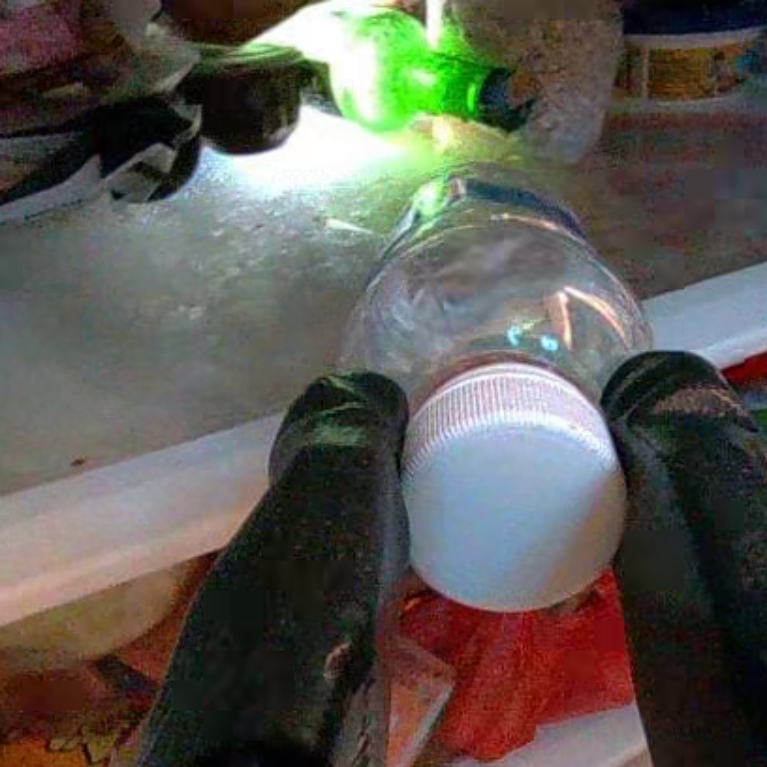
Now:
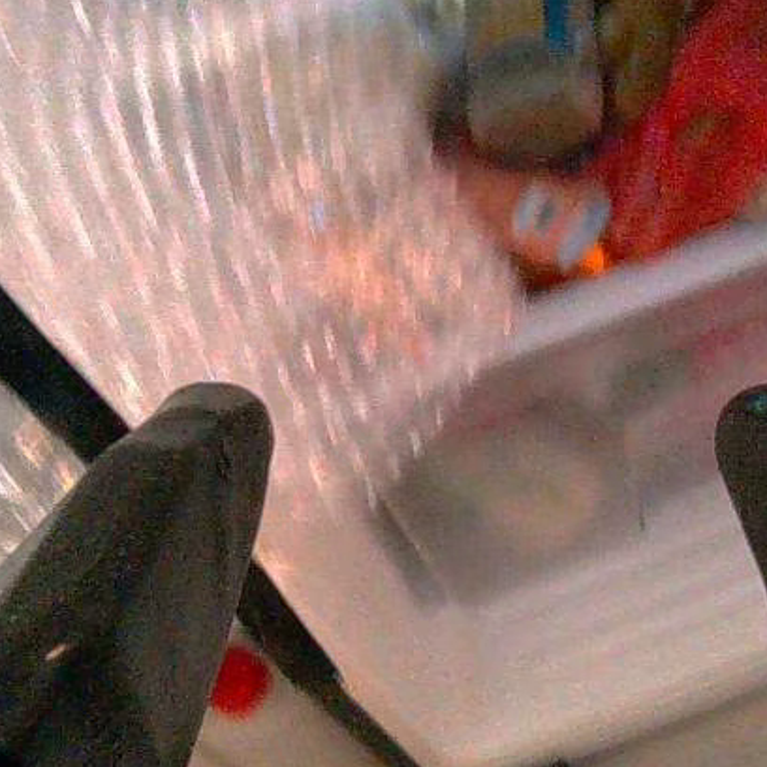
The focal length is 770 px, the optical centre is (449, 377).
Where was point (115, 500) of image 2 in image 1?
on the gripper
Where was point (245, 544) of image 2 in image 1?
on the gripper
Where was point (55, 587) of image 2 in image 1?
on the gripper
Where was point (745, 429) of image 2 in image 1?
on the gripper
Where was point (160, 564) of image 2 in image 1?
on the gripper
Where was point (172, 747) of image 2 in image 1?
on the gripper
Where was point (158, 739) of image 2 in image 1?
on the gripper
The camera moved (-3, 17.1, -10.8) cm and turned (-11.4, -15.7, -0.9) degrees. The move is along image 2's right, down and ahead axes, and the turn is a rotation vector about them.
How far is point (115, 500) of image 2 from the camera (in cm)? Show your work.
In image 1: it moves with the camera, so can't triangulate
Estimated depth ~ 6.9 cm
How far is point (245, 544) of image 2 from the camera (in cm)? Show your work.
In image 1: it moves with the camera, so can't triangulate
Estimated depth ~ 9.4 cm
